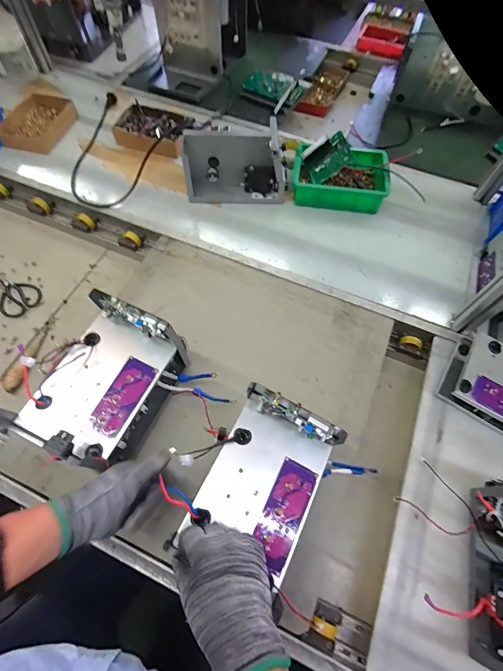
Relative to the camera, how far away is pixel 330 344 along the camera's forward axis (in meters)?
0.715

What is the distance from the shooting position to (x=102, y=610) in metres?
0.698

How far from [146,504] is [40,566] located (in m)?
0.130

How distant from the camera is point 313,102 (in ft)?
4.076

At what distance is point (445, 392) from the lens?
0.669m

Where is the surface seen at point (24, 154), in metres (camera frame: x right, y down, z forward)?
(-0.663, -0.528, 0.980)

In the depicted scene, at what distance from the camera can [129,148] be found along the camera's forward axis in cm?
98.8

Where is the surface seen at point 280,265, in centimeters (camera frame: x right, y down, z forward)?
(6.9, -16.9, 80.5)

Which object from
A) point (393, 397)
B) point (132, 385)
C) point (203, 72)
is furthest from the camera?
point (203, 72)

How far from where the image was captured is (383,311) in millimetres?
759

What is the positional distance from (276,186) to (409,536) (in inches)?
31.70

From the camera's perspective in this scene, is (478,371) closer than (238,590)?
No

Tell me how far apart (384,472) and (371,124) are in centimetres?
102.9

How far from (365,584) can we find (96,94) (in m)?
1.529

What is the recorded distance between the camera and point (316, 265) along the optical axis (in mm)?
812

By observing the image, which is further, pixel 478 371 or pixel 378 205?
pixel 378 205

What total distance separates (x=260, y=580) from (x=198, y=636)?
0.244 feet

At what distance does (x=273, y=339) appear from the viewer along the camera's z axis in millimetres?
720

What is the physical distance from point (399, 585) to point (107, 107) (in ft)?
4.705

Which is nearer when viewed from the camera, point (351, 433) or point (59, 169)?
point (351, 433)

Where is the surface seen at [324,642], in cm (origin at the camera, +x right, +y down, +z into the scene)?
(11.2, 46.8, 51.1)

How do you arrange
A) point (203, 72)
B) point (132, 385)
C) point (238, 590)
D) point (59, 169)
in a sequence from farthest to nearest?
point (203, 72), point (59, 169), point (132, 385), point (238, 590)

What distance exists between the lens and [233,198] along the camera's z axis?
35.64 inches
